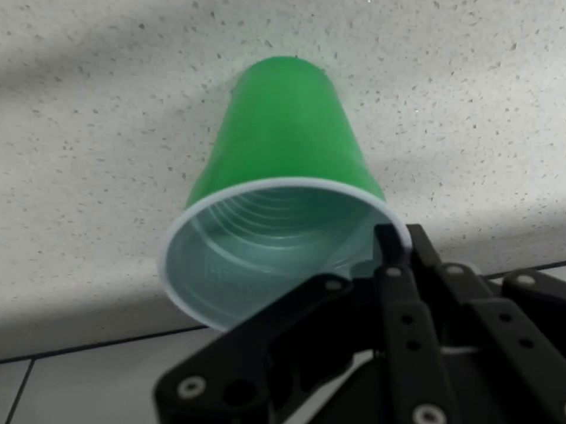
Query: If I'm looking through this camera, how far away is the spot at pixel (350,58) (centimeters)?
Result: approximately 22.6cm
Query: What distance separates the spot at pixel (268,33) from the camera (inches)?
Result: approximately 8.6in
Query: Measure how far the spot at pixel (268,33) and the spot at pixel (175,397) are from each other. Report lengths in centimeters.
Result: approximately 18.3cm
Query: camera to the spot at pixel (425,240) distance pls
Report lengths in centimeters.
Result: approximately 14.8cm
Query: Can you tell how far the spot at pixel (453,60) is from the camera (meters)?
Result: approximately 0.225m
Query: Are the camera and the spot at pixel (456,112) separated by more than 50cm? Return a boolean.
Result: false
